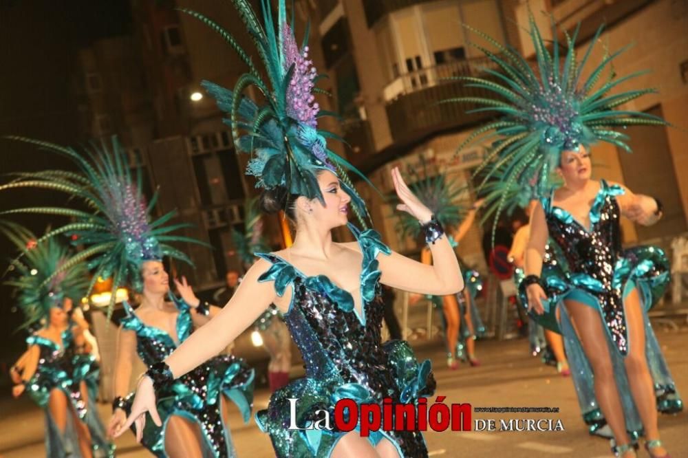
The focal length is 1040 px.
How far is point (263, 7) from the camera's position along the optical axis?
171 inches

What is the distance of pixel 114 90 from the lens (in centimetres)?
2056

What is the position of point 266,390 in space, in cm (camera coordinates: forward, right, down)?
(1543, -114, 239)

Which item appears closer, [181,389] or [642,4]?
[181,389]

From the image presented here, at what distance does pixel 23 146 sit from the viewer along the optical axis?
1770 cm

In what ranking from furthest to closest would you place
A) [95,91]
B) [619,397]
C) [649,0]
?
[95,91]
[649,0]
[619,397]

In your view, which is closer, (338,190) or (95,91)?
(338,190)

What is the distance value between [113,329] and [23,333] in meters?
27.0

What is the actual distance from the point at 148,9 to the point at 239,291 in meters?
16.7

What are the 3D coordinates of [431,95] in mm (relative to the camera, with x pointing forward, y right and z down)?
(22281, 1856, -2853)

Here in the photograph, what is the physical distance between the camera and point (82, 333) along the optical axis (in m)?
13.4

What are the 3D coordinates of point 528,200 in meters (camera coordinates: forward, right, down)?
(11.78, 2.08, -0.32)

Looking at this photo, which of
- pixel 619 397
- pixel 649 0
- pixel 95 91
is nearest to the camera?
pixel 619 397

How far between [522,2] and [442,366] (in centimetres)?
890

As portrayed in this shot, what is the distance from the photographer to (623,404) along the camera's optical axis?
254 inches

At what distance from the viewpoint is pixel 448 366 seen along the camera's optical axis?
13.8m

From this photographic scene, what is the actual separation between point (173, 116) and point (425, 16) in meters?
6.11

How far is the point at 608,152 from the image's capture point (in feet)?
60.4

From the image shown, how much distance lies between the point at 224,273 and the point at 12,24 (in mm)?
5723

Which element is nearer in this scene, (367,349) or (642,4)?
(367,349)

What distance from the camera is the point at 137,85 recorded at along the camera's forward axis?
67.4 feet

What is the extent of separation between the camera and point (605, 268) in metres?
6.32

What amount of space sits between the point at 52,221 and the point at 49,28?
8896 mm
